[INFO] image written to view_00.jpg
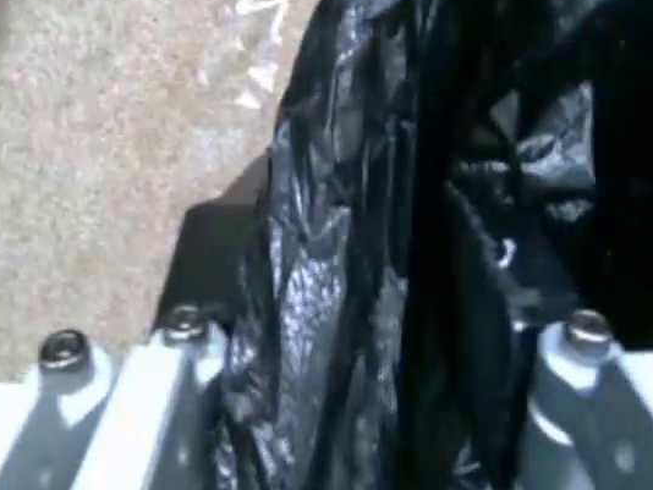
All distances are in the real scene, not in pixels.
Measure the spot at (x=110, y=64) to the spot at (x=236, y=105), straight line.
8.1cm
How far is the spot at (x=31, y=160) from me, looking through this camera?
33.9cm
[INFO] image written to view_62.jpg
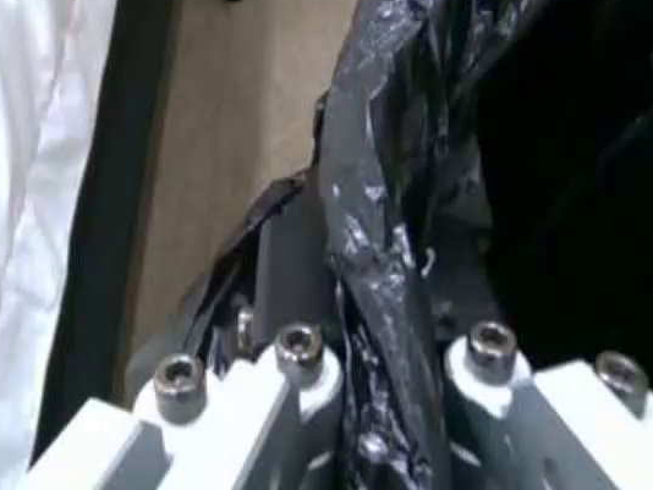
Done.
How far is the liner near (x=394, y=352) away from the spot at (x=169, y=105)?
80.3cm
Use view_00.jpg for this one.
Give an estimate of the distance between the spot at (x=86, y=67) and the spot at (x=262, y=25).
10.8cm
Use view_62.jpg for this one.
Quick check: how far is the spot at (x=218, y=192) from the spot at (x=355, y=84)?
65.3cm
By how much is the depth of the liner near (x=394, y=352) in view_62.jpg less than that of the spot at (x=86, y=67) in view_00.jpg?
25.9cm
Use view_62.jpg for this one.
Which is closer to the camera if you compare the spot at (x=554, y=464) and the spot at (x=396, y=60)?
The spot at (x=554, y=464)
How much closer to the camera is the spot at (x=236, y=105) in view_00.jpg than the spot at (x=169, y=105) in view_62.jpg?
49.7cm
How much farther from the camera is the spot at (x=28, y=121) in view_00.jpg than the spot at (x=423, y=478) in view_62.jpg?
25.9cm
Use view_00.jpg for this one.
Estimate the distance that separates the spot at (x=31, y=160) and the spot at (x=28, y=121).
1.9cm
